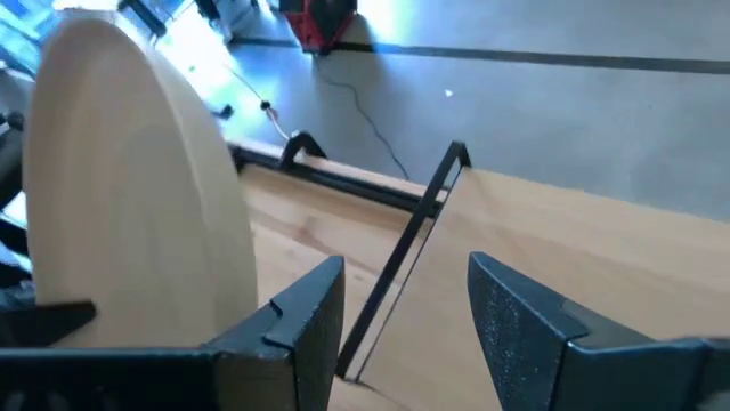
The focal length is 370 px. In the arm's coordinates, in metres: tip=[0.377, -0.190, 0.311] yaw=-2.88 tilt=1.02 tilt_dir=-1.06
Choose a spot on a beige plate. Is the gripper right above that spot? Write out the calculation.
Beige plate: pixel (140, 232)
Going straight down, the gripper lands at: (484, 375)
Error right in the picture ≈ -0.150 m
Error up in the picture ≈ 0.052 m
Picture right, in the arm's axes = (cos(yaw), sin(yaw)) = (cos(-2.88), sin(-2.88)) = (-0.966, -0.259)
Picture up, in the arm's axes = (-sin(yaw), cos(yaw)) = (0.259, -0.966)
Move = error right × picture right + error up × picture up = -0.150 × (-0.966, -0.259) + 0.052 × (0.259, -0.966) = (0.158, -0.011) m
Target = tip + move = (0.377, -0.190) + (0.158, -0.011) = (0.535, -0.201) m
Length of the move = √(0.158² + (-0.011)²) = 0.158 m
Lined up (within 0.02 m)? 0.158 ≥ 0.02, so no
